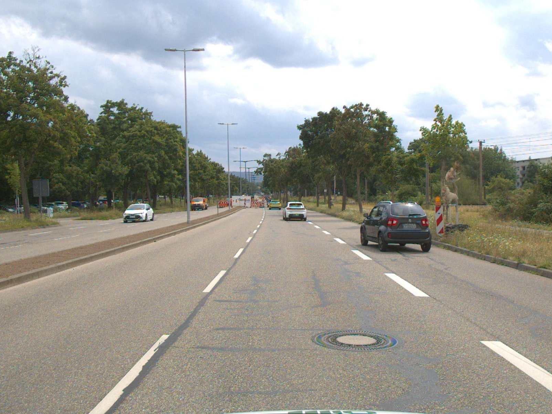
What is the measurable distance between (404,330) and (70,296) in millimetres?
5673

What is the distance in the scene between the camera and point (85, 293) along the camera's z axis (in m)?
9.70

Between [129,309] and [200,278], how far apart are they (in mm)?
3207

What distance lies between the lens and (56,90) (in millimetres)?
41935

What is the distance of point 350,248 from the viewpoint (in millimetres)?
18751

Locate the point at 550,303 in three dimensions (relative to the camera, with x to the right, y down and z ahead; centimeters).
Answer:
(446, 150, 885)

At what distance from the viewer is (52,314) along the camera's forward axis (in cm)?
804

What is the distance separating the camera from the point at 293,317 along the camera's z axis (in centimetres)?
769

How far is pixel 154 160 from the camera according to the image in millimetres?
69971

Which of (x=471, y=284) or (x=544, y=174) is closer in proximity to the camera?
(x=471, y=284)

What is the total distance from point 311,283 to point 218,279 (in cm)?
189

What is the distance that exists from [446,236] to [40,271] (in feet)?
47.3

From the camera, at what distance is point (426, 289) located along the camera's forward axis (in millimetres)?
10178

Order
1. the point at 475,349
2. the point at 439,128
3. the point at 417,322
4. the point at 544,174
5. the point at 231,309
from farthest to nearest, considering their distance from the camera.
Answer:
the point at 544,174, the point at 439,128, the point at 231,309, the point at 417,322, the point at 475,349

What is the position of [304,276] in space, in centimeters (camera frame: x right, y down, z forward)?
(61, 140, 1172)

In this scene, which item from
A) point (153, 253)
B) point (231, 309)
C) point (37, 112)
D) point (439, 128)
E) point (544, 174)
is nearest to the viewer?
point (231, 309)

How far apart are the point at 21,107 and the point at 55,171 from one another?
31554mm

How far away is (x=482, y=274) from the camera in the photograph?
1237cm

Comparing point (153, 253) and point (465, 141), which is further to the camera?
point (465, 141)

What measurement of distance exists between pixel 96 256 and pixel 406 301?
344 inches

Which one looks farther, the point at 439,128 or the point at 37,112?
the point at 37,112

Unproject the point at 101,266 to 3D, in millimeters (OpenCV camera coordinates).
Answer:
(-4154, 1356, 13545)

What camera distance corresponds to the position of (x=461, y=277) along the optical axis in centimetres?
1183
